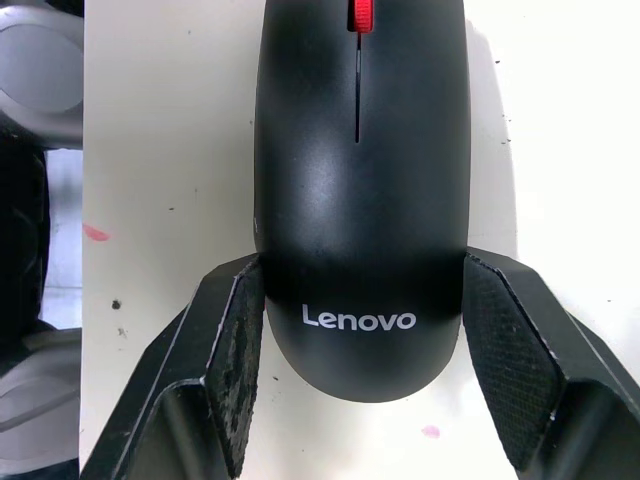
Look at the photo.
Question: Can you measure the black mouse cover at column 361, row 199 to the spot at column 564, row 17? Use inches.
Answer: 3.8 in

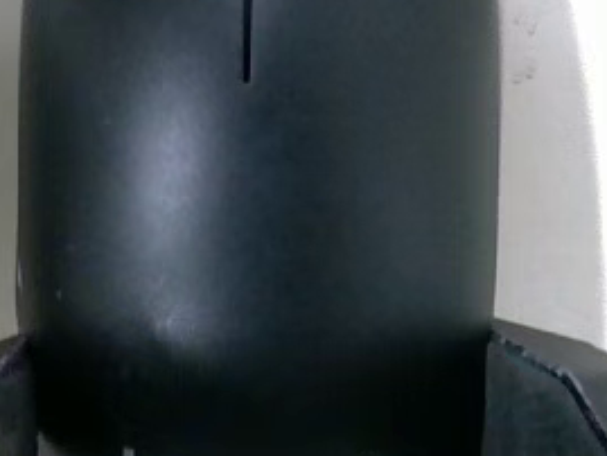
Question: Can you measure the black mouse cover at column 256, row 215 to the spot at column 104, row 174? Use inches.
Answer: 0.6 in

